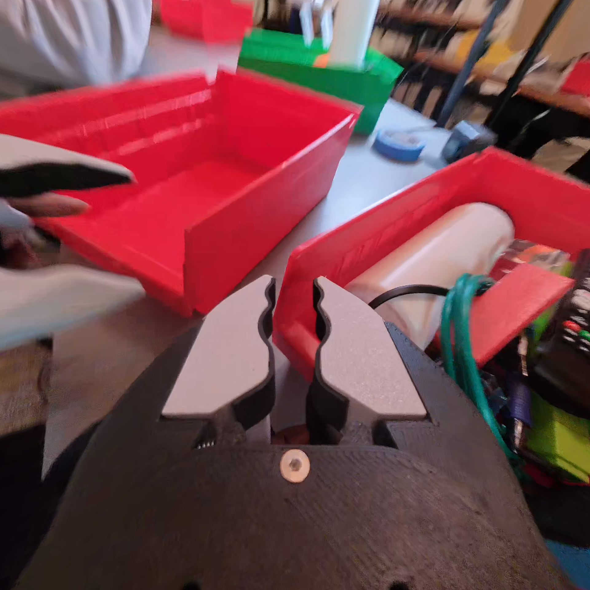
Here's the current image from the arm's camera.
[request] I'd like the distance from the camera to the grey table at (351, 178). (in centimeters) Just the number.
[reply] 40.4
[request] Out of the green bin at (319, 73) and the white cylinder at (431, 255), which is closer in?
[reply] white cylinder
[request] distance from camera to the surface at (475, 421), in centimeters? Just the number.
[reply] 6.2
[request] camera to the surface at (334, 56) distance pls
(in centimeters) Just the number.
[reply] 50.0
[request] Checking: how far is the blue tape roll at (399, 143) from my camera right now, in centimeters? Just the number.
[reply] 45.7
[request] Does the surface at (217, 208) or the surface at (99, 106) sit farther from the camera?
[reply] surface at (99, 106)
[request] Which is nearer to us in this shot, the surface at (585, 445) or the surface at (553, 260)?
[reply] surface at (585, 445)
